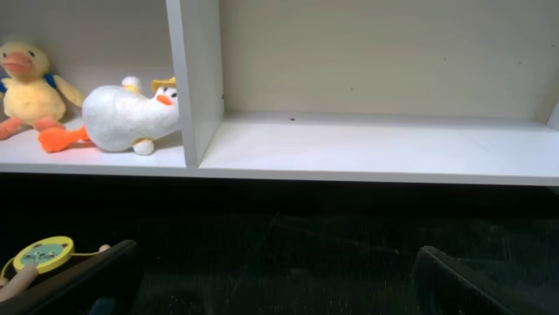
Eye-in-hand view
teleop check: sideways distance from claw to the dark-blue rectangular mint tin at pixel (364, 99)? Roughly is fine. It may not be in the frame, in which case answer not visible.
not visible
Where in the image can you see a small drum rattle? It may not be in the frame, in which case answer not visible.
(39, 256)
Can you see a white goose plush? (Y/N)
Y
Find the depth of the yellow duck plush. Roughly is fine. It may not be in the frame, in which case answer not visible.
The camera depth at the yellow duck plush is 0.37 m.
